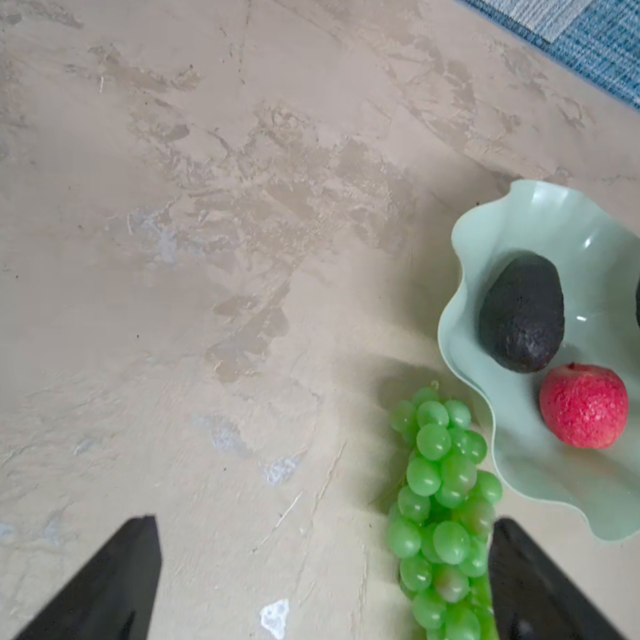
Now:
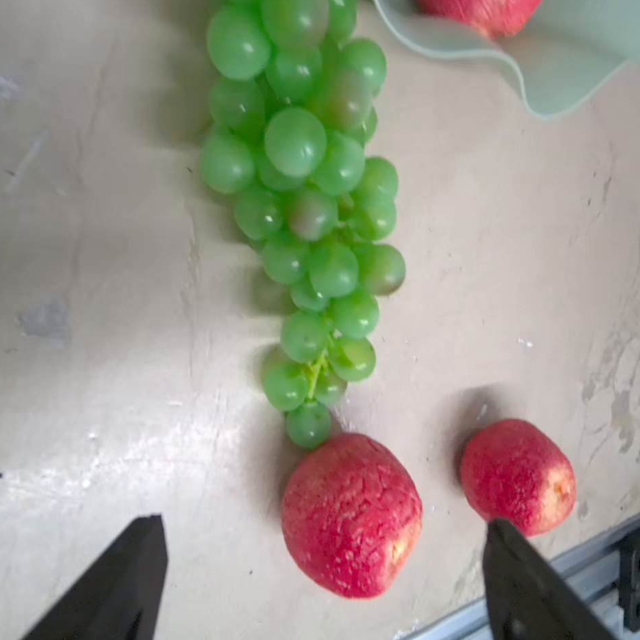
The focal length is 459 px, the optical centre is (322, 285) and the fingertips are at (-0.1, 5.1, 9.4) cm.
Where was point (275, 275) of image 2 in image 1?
[421, 620]
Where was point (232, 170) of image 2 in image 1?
[406, 543]
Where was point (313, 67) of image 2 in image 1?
[462, 496]
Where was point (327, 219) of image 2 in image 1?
[462, 590]
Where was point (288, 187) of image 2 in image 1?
[440, 563]
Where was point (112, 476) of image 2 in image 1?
out of view
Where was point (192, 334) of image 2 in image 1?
out of view
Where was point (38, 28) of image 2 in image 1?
[311, 435]
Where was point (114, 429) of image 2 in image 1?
out of view
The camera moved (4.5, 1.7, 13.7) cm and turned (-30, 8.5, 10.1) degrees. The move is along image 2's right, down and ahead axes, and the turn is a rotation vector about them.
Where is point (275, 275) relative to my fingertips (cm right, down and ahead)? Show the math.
Same point in image 1: (421, 620)
Lens distortion: small
Corrected for the turn = (421, 620) rotated by (30, -8.5, -10.1) degrees = (366, 320)
Disparity in x = 366 - 275 = 91 px
Pixels from centre = 366 - 322 = 44 px
Depth = (focal length * move right - pixels from centre * move ahead) / disparity = (459 * 4.5 - 44 * 13.7) / 91 = (2065.5 - 602.8) / 91 = 1462.7 / 91 = 16.1 cm
Right of the camera = (x - centre x) * depth / focal length = (275 - 322) * 16.1 / 459 = -1.6 cm
Down from the camera = (y - centre y) * depth / focal length = (275 - 285) * 16.1 / 459 = -0.4 cm
From the fingertips = (right, down, depth) - fingertips = (-1.6, -0.4, 16.1) - (-0.1, 5.1, 9.4) = (-1.5, -5.5, 6.7) cm
Would closing now pinch that exact spot? no
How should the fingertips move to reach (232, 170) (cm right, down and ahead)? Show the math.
Same point in image 1: (406, 543)
Lens distortion: small
Corrected for the turn = (406, 543) rotated by (30, -8.5, -10.1) degrees = (348, 269)
Disparity in x = 348 - 232 = 116 px
Pixels from centre = 348 - 322 = 26 px
Depth = (focal length * move right - pixels from centre * move ahead) / disparity = (459 * 4.5 - 26 * 13.7) / 116 = (2065.5 - 356.2) / 116 = 1709.3 / 116 = 14.7 cm
Right of the camera: about -2.9 cm
Down from the camera: about -3.5 cm
From the fingertips = (right, down, depth) - fingertips = (-2.9, -3.5, 14.7) - (-0.1, 5.1, 9.4) = (-2.8, -8.6, 5.3) cm
Would closing now pinch that exact spot? no
